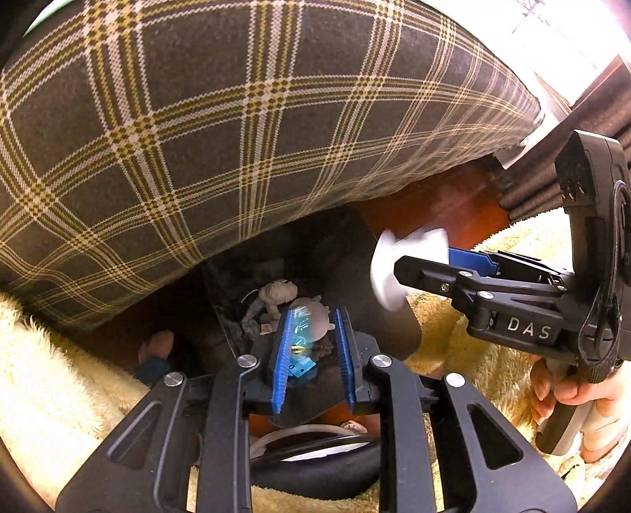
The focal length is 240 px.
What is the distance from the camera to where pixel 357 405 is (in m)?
0.07

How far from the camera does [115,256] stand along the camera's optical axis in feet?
0.27

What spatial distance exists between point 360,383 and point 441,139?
17.1 centimetres

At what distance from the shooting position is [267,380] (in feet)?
0.22

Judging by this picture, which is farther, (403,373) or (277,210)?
(277,210)

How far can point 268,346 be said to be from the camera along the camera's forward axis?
85mm

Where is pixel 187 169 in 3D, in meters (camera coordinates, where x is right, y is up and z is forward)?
(-0.043, 0.028, 0.069)

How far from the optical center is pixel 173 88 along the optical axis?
4.1cm

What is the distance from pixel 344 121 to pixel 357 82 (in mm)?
19

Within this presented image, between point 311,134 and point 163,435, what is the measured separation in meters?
0.11

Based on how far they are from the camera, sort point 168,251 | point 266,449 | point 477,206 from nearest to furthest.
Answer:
point 168,251
point 266,449
point 477,206

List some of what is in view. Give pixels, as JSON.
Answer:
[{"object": "spool", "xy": [389, 272]}, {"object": "black bin", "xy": [389, 316]}, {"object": "fluffy yellow rug", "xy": [59, 375]}, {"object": "small clear blue toy", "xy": [306, 322]}]

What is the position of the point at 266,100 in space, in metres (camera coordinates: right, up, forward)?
(-0.015, 0.046, 0.061)

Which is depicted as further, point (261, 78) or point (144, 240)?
point (144, 240)

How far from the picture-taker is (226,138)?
6.7 centimetres

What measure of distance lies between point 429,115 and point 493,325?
11.3 cm

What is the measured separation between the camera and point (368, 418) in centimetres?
40.1

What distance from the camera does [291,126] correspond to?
0.252 ft
